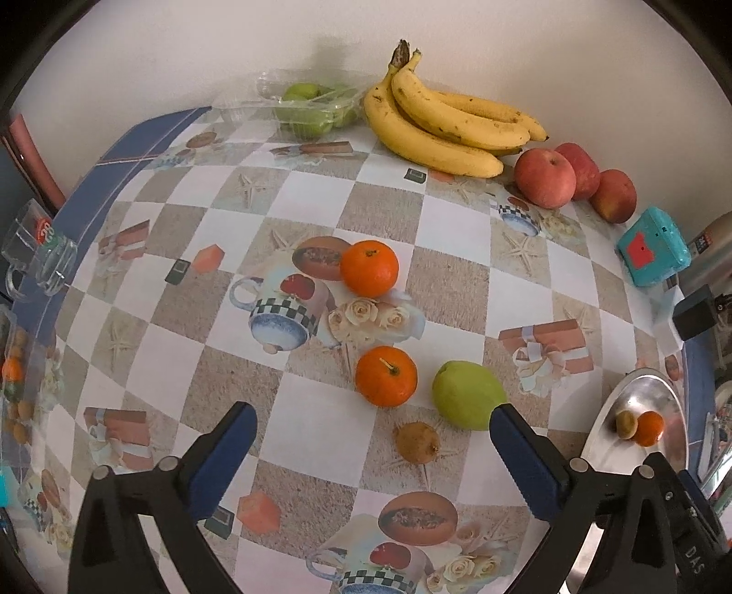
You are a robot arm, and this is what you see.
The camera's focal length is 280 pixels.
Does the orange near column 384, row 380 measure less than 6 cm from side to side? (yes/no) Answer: yes
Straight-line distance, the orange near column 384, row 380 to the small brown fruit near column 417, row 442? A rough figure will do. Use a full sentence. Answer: As the crow flies, the orange near column 384, row 380 to the small brown fruit near column 417, row 442 is 4 cm.
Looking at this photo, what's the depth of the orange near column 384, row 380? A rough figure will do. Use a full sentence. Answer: Seen from the camera, the orange near column 384, row 380 lies at a depth of 16 cm.
